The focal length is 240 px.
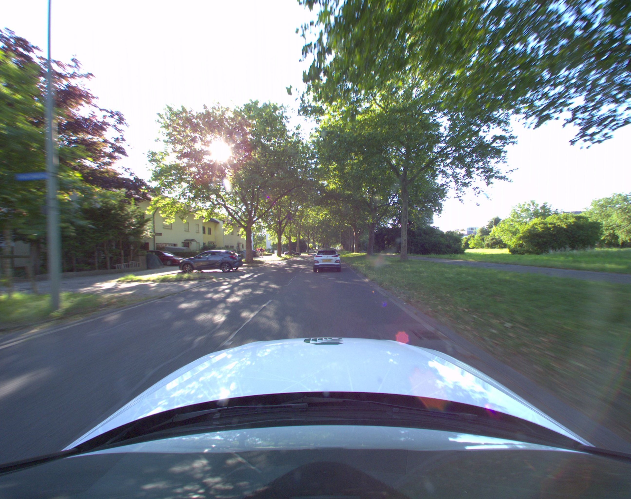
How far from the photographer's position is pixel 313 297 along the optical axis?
745cm

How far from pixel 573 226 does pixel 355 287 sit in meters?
41.1

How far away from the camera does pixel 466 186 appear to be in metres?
16.3

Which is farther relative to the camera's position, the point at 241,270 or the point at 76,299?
the point at 241,270

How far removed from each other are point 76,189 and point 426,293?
10.4 m

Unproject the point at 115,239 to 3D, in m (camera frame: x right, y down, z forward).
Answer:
(-15.41, -0.65, 17.79)

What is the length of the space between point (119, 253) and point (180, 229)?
1549cm

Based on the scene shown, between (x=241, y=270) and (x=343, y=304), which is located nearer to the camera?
(x=343, y=304)

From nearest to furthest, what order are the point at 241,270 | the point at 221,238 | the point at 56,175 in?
1. the point at 56,175
2. the point at 241,270
3. the point at 221,238

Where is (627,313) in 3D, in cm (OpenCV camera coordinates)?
(507, 106, 389)

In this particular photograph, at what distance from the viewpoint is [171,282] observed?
37.7ft

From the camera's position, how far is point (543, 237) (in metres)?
36.1

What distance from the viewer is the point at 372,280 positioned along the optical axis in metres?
10.7

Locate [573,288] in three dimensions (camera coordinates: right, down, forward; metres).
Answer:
(6.50, 1.01, 6.06)

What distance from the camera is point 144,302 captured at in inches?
280

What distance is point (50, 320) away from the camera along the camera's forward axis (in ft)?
16.7

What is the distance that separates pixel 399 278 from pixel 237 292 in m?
6.28

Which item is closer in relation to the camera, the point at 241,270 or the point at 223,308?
the point at 223,308

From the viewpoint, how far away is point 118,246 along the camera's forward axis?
18423 mm

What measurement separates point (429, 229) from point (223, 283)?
39941mm

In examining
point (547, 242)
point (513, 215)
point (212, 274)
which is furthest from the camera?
point (513, 215)

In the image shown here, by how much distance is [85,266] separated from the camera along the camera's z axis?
14.2 metres

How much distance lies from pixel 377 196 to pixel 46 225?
84.9 ft
